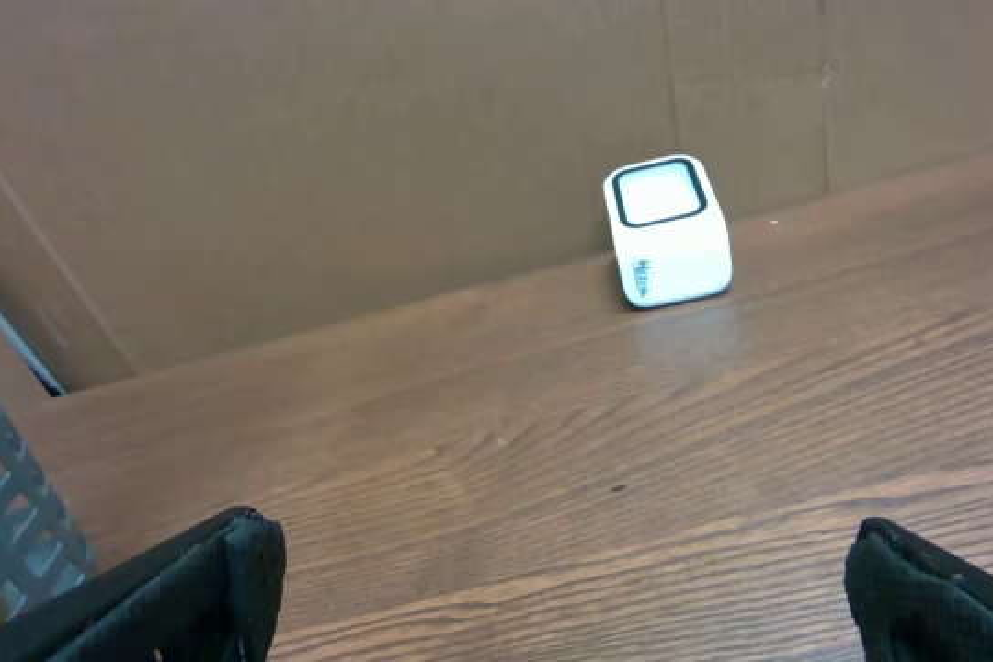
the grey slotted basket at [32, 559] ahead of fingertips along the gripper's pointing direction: 133 mm.
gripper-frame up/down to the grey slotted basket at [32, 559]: 148 mm down.
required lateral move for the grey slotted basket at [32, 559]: Left.
